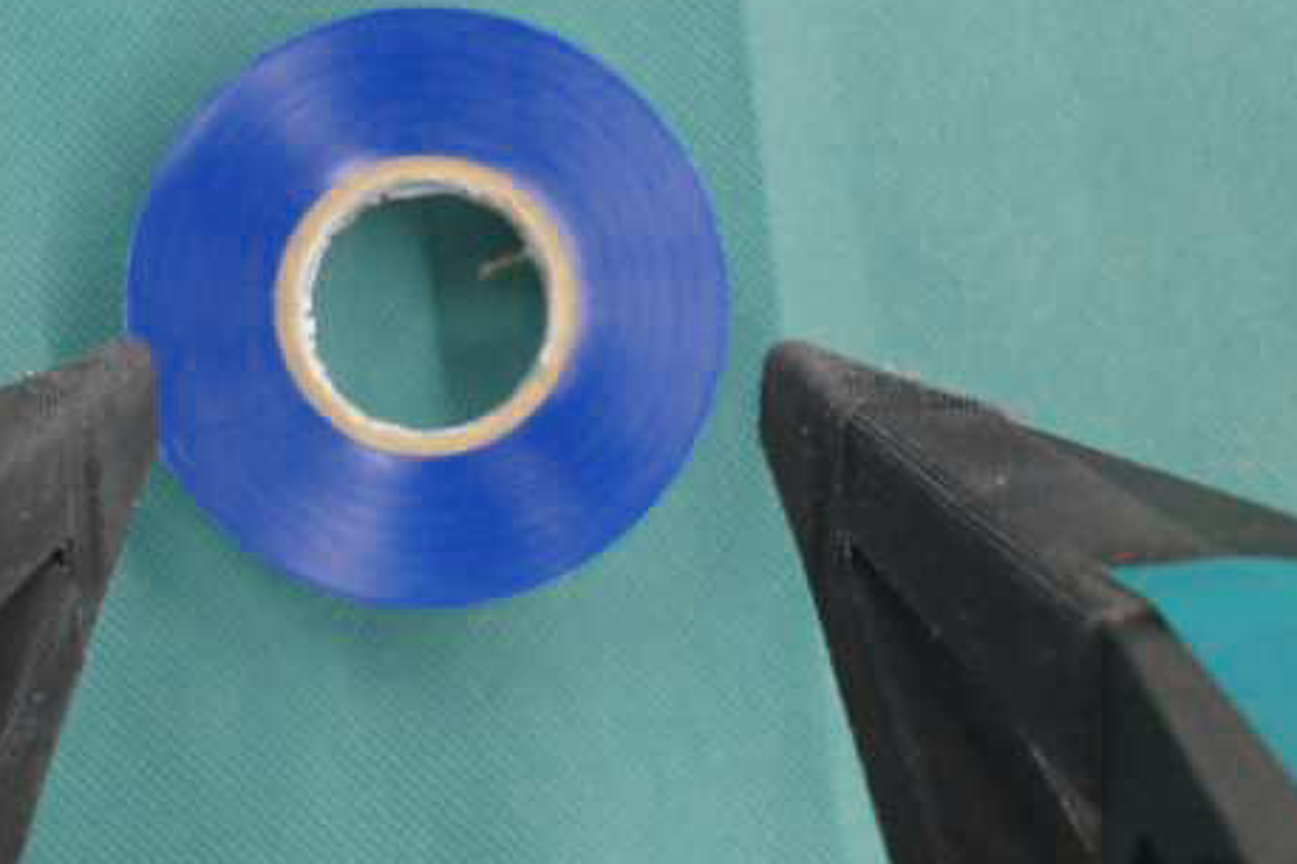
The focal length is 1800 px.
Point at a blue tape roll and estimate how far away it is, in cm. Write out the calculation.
Position in the image: (361, 516)
Edges: (356, 19), (506, 592)
Size in the image = √((506 - 356)² + (592 - 19)²) = 592 px
Actual size ≈ 7.3 cm
Distance from the camera = focal length · actual size / size in the image = 1800 · 7.3 / 592 = 22.2 cm
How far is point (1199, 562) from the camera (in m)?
0.099
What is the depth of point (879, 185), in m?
0.241
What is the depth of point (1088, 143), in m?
0.241
